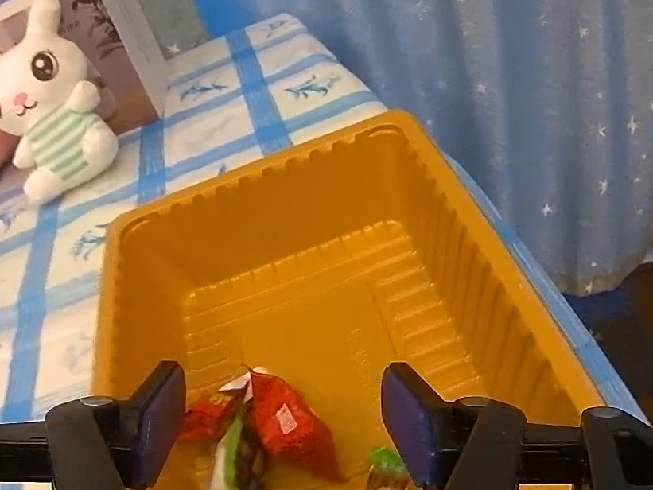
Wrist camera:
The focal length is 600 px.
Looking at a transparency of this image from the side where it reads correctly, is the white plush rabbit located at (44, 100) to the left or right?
left
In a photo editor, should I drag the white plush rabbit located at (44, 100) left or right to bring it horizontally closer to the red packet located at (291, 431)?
right
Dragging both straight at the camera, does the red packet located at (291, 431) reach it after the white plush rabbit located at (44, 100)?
no
